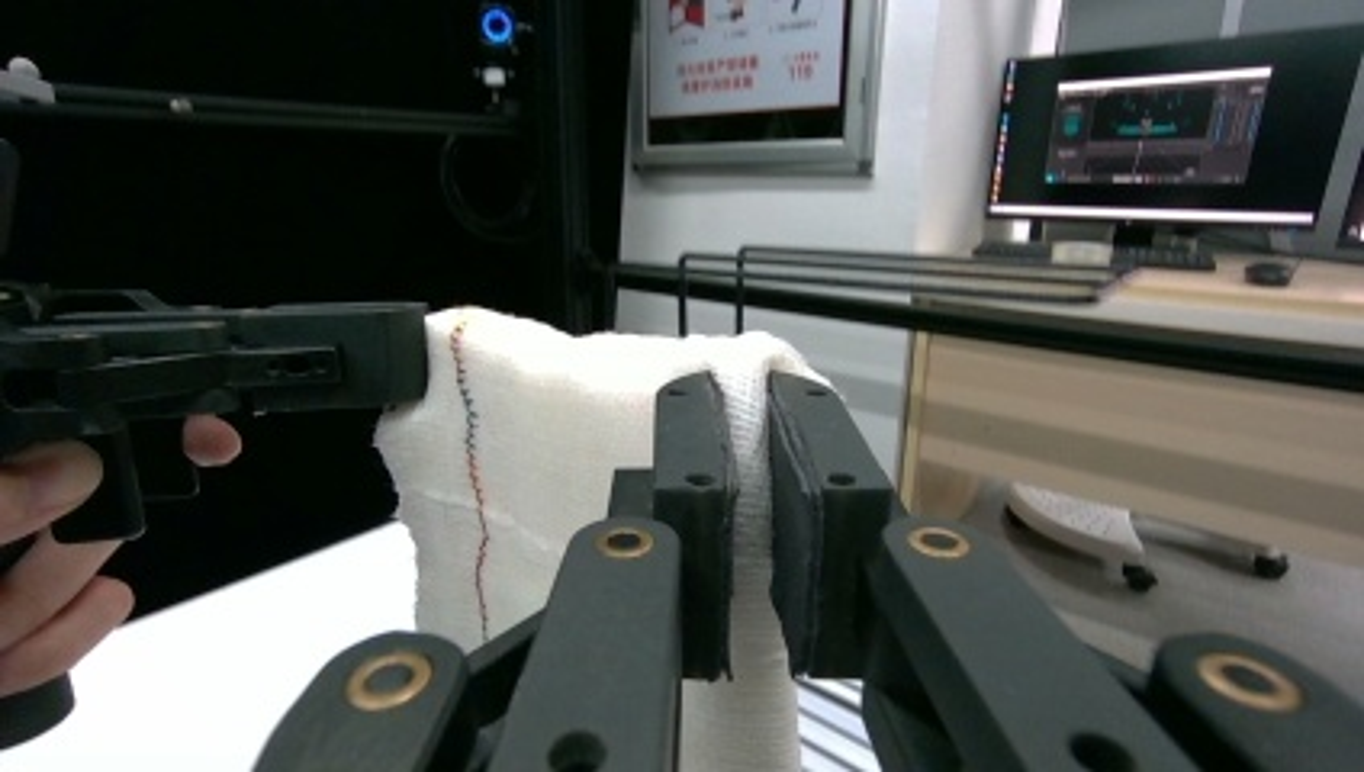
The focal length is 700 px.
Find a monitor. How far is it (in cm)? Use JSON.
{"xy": [1175, 136], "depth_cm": 141.3}
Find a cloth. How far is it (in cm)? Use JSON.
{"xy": [503, 451], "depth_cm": 16.0}
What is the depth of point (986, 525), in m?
1.863
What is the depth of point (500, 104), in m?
1.501
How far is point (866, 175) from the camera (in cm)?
141.3
